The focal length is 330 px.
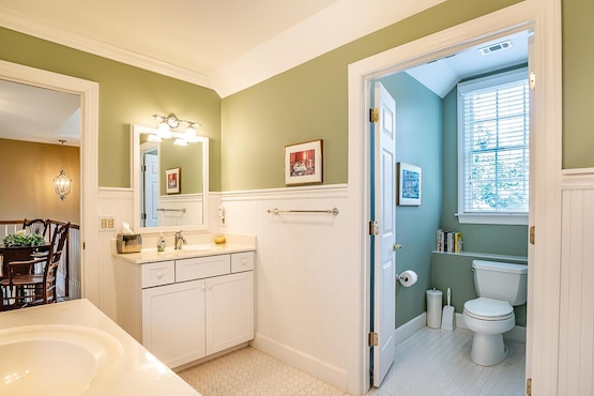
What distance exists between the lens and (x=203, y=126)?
311 cm

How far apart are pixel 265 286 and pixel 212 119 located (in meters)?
1.68

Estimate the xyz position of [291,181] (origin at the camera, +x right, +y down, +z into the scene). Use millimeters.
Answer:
(-43, -127, 2541)

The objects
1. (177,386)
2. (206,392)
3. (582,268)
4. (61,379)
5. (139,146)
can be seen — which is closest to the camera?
(177,386)

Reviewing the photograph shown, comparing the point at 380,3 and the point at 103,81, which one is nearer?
the point at 380,3

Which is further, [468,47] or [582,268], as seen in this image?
[468,47]

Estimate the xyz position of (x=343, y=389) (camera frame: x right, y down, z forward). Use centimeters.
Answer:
(31, 129, 217)

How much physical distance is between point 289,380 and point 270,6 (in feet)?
8.31

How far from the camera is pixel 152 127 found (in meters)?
2.76

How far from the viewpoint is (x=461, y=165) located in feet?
11.6

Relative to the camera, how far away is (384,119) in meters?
2.32

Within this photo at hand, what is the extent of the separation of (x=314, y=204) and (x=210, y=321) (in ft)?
4.01

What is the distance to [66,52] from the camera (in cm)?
232

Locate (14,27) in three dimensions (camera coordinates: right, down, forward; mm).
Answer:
(-1832, -1104, 2109)

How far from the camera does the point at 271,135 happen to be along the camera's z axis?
274 centimetres

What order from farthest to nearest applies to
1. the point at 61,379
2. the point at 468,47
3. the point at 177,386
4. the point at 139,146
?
1. the point at 139,146
2. the point at 468,47
3. the point at 61,379
4. the point at 177,386

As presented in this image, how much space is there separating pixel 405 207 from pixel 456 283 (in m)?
1.02

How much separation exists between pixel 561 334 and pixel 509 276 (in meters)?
1.55

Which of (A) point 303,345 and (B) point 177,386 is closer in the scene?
(B) point 177,386

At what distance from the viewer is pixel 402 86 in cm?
303

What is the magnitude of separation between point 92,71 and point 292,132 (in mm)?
1565

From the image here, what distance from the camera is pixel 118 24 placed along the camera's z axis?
7.36 ft

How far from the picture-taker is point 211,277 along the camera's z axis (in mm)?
2528
